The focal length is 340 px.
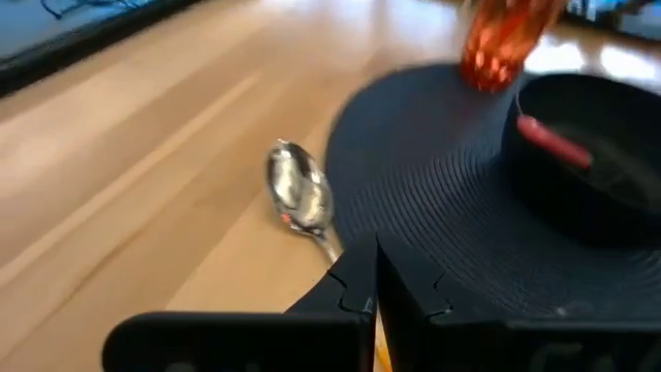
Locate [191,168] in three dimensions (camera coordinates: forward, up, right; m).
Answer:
(0.265, 0.016, -0.113)

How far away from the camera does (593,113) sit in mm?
298

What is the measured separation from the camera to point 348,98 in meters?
0.359

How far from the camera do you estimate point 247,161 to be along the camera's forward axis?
0.908 ft

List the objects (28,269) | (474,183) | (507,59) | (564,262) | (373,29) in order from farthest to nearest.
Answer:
(373,29), (507,59), (474,183), (564,262), (28,269)

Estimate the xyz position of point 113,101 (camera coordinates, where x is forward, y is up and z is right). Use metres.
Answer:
(0.308, 0.081, -0.205)

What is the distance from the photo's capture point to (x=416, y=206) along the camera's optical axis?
26.2 centimetres

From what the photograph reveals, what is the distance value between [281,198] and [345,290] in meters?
0.176

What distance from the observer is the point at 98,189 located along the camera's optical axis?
0.786 ft

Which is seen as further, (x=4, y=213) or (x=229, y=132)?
(x=229, y=132)

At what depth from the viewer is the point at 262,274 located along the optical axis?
212 millimetres

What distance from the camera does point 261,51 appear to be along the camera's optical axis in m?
0.406

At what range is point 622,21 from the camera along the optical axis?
1.596ft

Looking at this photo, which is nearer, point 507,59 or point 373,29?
point 507,59

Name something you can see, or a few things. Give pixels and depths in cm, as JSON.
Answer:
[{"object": "shiny bowl", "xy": [578, 196], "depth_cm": 21.9}]

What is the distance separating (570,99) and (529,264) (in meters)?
0.168

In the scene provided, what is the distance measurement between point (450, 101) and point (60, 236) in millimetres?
371

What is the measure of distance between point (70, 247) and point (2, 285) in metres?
0.035
